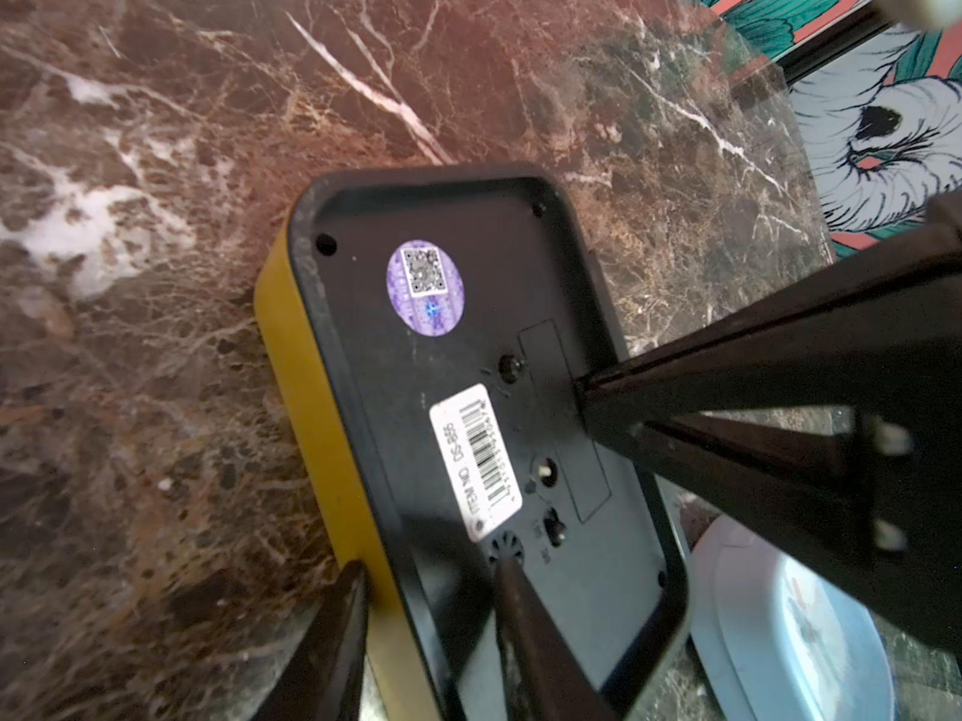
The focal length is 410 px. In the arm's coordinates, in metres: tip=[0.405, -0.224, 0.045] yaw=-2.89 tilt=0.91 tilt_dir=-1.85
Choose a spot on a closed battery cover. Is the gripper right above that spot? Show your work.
Closed battery cover: at (562, 425)
Going straight down, the gripper lands at: (428, 578)
Offset right in the picture ≈ 0.043 m
Offset up in the picture ≈ 0.034 m
Picture right, in the arm's axes = (cos(yaw), sin(yaw)) = (cos(-2.89), sin(-2.89)) = (-0.969, -0.249)
Picture up, in the arm's axes = (-sin(yaw), cos(yaw)) = (0.249, -0.969)
Move = offset right × picture right + offset up × picture up = 0.043 × (-0.969, -0.249) + 0.034 × (0.249, -0.969) = (-0.033, -0.044) m
Goal = tip + move = (0.405, -0.224) + (-0.033, -0.044) = (0.372, -0.268) m
Distance to move = √((-0.033)² + (-0.044)²) = 0.055 m
Lined up (within 0.02 m)? 0.055 ≥ 0.02, so no
